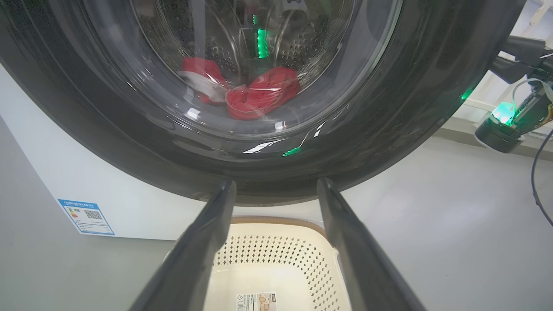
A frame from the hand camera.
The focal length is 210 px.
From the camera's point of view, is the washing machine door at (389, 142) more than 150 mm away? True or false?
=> true
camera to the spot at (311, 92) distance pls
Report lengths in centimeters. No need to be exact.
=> 30 cm
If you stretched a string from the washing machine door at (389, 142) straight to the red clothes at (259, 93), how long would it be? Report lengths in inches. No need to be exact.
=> 8 in
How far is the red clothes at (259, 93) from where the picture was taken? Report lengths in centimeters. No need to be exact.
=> 32 cm
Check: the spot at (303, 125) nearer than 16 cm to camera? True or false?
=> false
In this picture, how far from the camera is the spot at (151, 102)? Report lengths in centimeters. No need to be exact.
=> 25 cm
